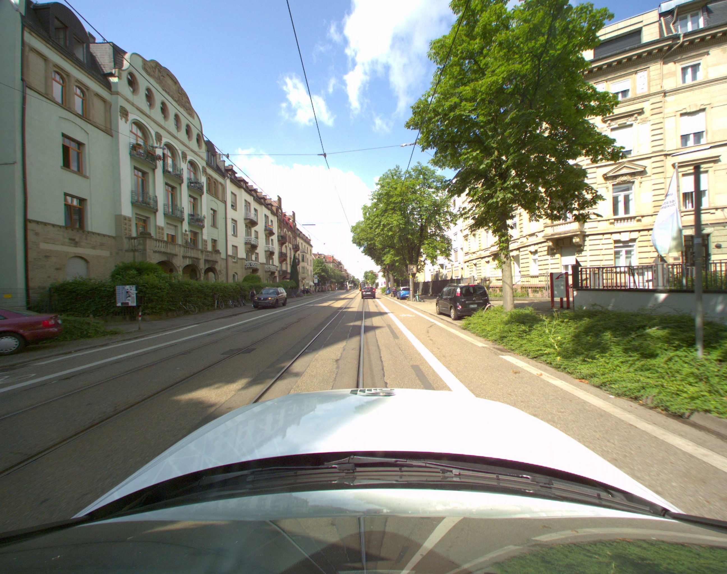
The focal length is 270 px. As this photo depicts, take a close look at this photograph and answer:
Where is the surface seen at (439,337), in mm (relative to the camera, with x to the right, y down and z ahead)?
(2206, 1594, 8467)

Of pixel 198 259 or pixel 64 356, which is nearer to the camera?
pixel 64 356

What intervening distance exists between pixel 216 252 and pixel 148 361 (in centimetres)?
2529

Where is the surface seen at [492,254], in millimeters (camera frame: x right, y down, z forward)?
(13838, -3348, 30330)

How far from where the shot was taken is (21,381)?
505 cm

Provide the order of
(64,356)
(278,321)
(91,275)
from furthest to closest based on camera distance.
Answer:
(91,275)
(278,321)
(64,356)

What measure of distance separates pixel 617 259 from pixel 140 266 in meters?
30.7

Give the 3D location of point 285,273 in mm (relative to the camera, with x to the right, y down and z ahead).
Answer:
(-18060, -2615, 59425)

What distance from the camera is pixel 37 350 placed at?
806 cm

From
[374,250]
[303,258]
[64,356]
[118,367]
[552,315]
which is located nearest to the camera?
[118,367]

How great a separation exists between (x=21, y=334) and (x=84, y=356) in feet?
7.93

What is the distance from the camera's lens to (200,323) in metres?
14.2

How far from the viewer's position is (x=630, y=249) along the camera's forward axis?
18588mm

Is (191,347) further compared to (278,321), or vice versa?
(278,321)

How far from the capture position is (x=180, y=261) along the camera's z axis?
22.5 m

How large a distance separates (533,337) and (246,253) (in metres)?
40.2

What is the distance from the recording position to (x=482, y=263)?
3341 cm

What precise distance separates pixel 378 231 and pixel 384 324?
15.3 metres

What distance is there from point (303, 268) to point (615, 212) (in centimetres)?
6420

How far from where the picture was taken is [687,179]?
3.66m

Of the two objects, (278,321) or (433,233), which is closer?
(278,321)

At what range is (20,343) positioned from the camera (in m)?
7.58

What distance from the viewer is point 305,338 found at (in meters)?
8.38
